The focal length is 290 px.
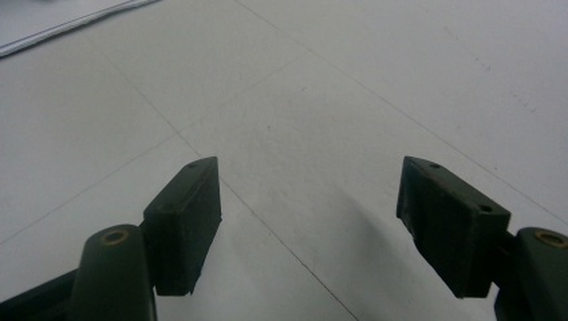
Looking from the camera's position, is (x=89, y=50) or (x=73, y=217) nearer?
(x=73, y=217)

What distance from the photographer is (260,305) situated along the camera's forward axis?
0.102m

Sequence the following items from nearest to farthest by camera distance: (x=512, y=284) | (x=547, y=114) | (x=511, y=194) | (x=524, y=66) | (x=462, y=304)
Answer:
(x=512, y=284), (x=462, y=304), (x=511, y=194), (x=547, y=114), (x=524, y=66)

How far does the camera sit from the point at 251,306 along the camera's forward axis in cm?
10.2

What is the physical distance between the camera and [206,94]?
15.2 cm

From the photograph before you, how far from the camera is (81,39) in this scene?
16.8 cm

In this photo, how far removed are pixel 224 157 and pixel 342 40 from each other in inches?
4.30

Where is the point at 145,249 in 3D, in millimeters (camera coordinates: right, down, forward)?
(-29, 19, 61)

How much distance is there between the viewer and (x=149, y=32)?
0.574 feet

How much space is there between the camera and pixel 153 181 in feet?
0.408

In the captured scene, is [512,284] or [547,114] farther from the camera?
[547,114]

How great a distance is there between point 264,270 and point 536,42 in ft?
0.748

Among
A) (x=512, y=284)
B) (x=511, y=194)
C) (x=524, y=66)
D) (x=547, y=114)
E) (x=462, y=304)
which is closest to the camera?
(x=512, y=284)

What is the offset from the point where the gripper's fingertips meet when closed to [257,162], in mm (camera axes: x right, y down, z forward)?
(-20, -5, 20)

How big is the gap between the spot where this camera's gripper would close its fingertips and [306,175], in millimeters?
18

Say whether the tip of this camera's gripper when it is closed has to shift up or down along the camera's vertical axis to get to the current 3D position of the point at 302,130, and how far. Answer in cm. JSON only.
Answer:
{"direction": "up", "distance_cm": 2.1}

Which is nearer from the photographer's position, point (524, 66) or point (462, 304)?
point (462, 304)

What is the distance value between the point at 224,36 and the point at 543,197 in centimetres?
18.5

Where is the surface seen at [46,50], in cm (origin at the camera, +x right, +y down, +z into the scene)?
(-13.2, -6.2, 16.1)

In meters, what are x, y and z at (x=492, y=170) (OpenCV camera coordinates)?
(0.099, 0.005, 0.138)

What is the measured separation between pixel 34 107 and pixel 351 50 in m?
0.172

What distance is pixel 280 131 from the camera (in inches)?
5.59

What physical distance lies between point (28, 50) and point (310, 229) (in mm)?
181

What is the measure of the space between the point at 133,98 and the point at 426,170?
0.453 ft

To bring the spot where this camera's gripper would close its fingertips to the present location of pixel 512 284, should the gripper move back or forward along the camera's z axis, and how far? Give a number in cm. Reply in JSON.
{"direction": "back", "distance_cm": 5.1}

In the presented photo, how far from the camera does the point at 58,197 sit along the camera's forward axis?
118 mm

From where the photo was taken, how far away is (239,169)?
0.130 m
